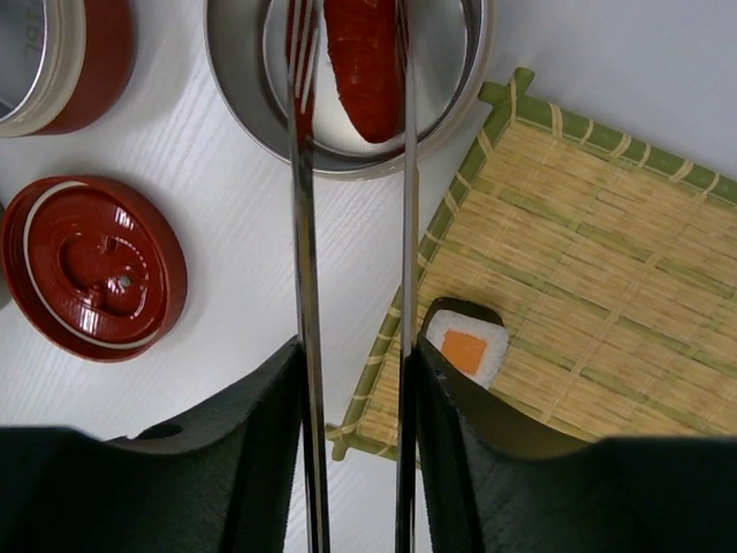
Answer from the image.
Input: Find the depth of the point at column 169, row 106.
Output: 24.7 cm
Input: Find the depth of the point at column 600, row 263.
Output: 22.3 cm
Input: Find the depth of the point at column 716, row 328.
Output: 22.1 cm
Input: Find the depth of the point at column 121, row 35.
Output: 22.6 cm
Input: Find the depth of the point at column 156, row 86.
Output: 24.5 cm
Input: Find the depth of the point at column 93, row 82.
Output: 22.1 cm
